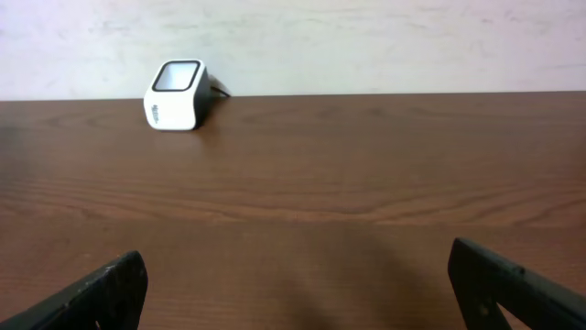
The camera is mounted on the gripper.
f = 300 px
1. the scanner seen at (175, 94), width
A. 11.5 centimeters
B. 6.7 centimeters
A
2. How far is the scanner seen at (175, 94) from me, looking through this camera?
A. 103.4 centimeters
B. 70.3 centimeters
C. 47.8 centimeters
C
